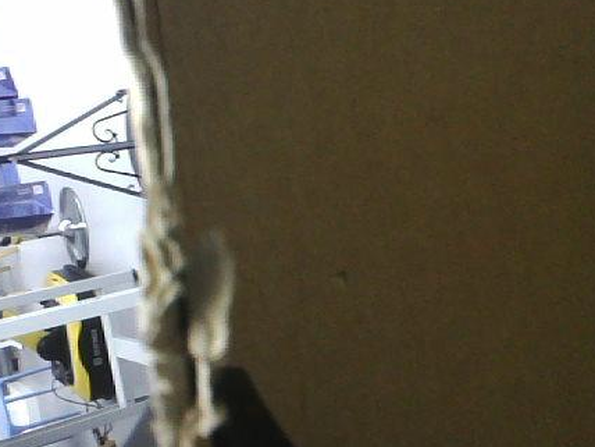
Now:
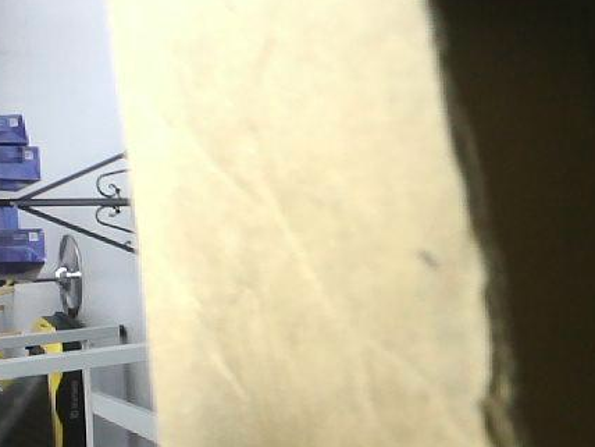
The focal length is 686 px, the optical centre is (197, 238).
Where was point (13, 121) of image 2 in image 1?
[0, 75]
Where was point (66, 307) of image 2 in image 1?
[74, 259]
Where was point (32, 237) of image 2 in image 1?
[37, 190]
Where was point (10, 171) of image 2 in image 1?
[5, 126]
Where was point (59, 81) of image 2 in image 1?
[36, 29]
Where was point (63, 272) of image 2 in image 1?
[67, 224]
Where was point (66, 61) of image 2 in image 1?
[41, 8]
